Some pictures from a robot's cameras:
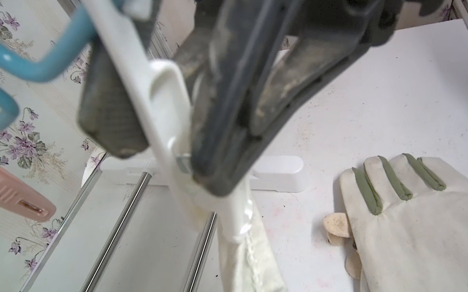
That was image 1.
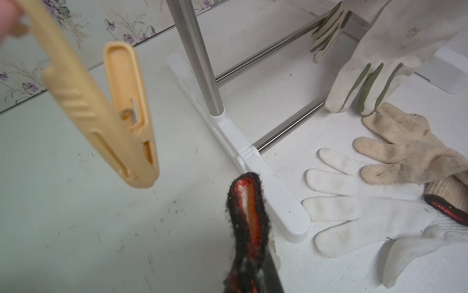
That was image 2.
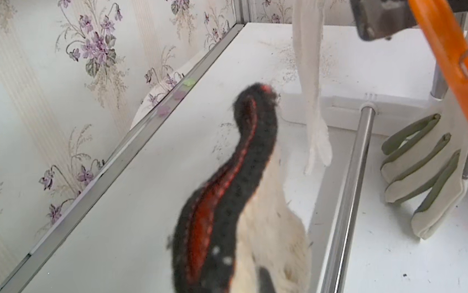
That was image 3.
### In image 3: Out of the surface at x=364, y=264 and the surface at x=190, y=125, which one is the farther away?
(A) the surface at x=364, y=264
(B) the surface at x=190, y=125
(B)

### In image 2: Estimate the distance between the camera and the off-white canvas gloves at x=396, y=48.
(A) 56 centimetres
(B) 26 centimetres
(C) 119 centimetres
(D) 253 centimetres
(B)

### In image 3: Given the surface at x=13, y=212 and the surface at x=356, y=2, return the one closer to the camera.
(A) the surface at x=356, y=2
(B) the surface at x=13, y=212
(A)

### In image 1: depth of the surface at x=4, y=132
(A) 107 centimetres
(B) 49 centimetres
(B)

